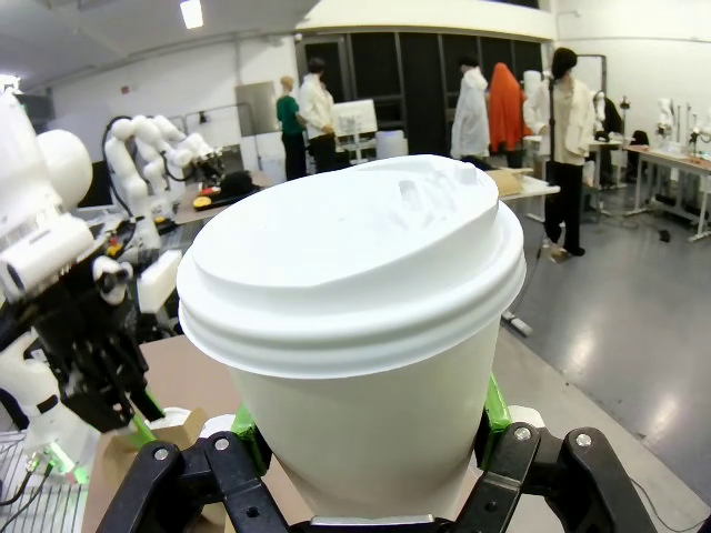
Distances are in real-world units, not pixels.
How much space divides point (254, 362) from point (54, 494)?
3.167 ft

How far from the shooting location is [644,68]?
13.345 feet

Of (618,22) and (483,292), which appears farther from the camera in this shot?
(618,22)

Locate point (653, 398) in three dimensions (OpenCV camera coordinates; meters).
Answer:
(1.506, 0.616, 1.587)

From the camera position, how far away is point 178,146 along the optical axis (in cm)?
204.1

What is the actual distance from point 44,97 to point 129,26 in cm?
207.5

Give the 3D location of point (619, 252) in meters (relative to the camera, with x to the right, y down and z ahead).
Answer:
(2.367, -0.213, 3.104)

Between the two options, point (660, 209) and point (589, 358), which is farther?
point (660, 209)

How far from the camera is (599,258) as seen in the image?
3.05m

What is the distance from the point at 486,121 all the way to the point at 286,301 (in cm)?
374.3

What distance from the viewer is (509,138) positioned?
12.791 feet

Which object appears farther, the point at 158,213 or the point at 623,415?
the point at 158,213

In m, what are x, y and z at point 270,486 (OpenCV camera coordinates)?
(-0.124, 0.306, 0.526)

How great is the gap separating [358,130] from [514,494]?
16.428ft

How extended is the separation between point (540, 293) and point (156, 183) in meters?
2.62

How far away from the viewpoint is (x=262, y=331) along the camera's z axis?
0.217ft

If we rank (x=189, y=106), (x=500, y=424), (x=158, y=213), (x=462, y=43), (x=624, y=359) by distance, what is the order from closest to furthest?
1. (x=500, y=424)
2. (x=624, y=359)
3. (x=158, y=213)
4. (x=189, y=106)
5. (x=462, y=43)

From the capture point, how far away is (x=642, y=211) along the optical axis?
403.8 centimetres

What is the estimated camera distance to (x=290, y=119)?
4298 mm

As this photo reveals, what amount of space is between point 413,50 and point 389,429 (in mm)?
6715

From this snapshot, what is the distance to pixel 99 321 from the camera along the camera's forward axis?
28.1 cm

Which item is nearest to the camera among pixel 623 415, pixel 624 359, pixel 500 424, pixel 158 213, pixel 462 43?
pixel 500 424

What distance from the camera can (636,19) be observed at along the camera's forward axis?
3898 millimetres
